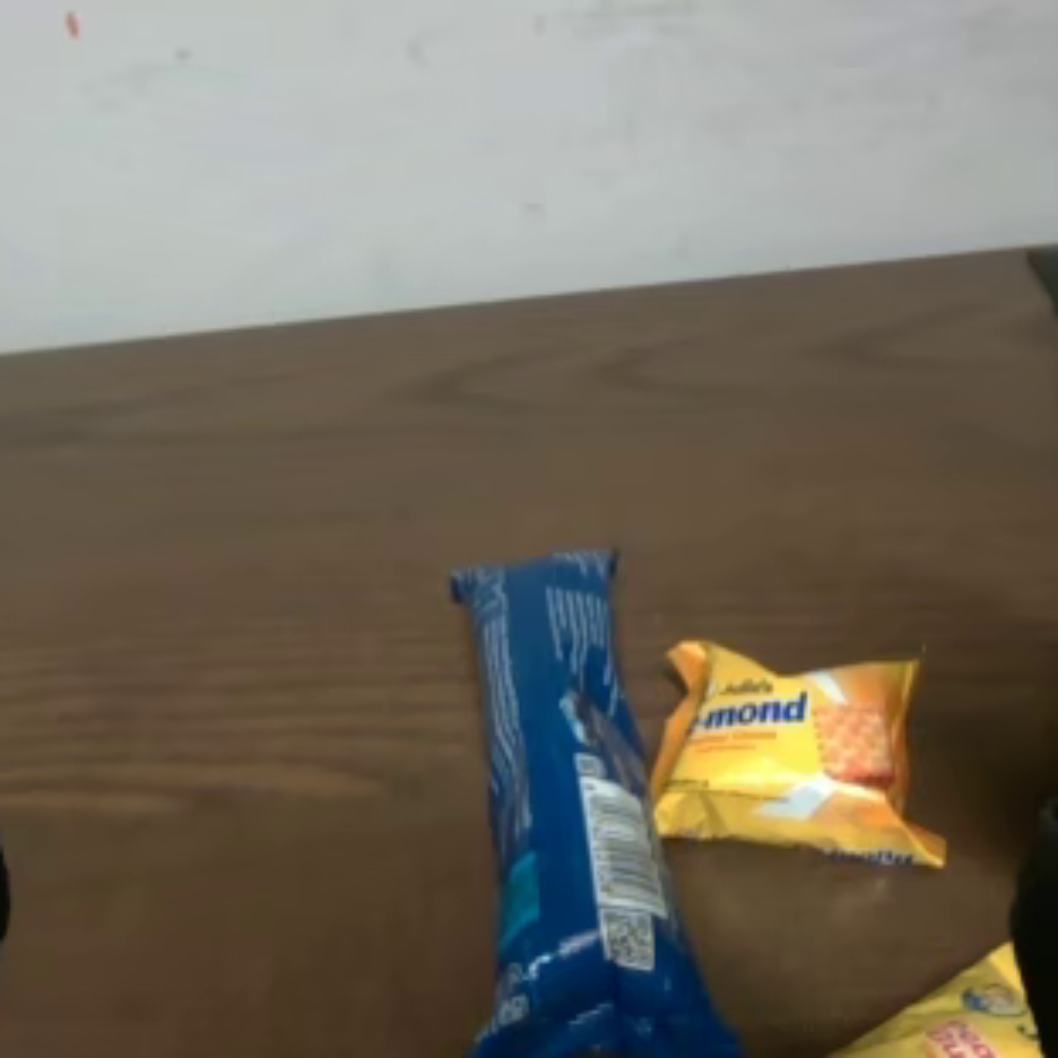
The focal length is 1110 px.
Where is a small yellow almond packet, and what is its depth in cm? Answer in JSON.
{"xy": [781, 754], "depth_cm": 27.8}
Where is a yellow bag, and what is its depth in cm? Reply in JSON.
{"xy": [971, 1019], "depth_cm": 21.9}
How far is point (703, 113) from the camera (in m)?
0.566
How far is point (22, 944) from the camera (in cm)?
28.6
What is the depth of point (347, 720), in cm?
34.4
